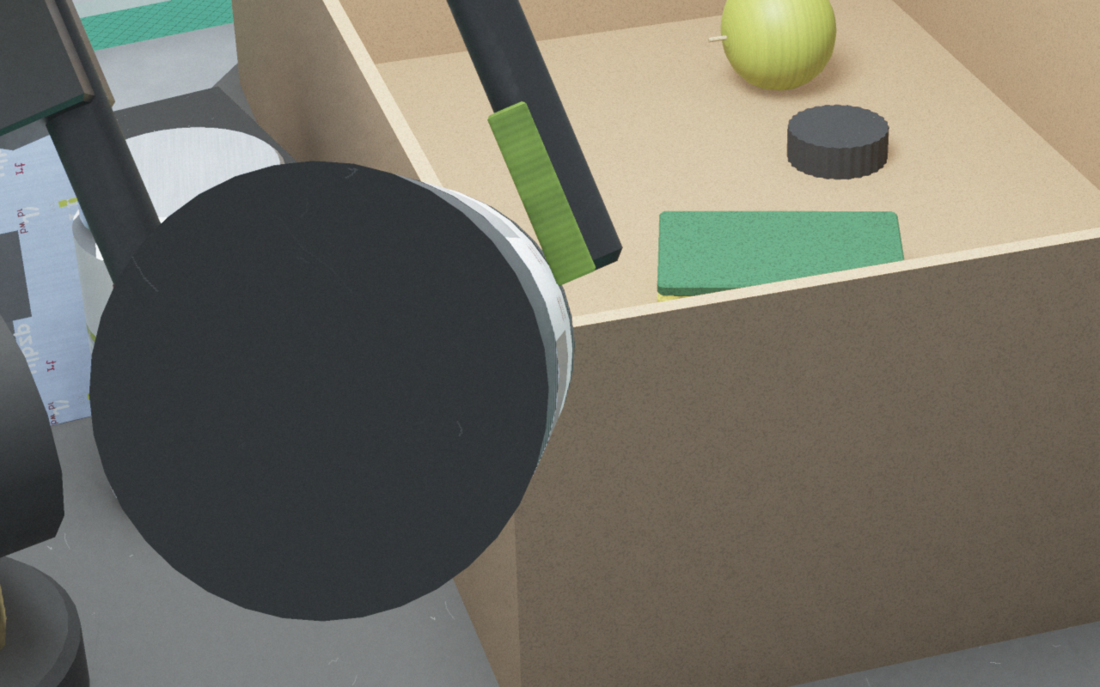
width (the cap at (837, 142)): 5.2 cm.
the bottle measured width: 6.0 cm.
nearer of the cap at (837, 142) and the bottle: The bottle.
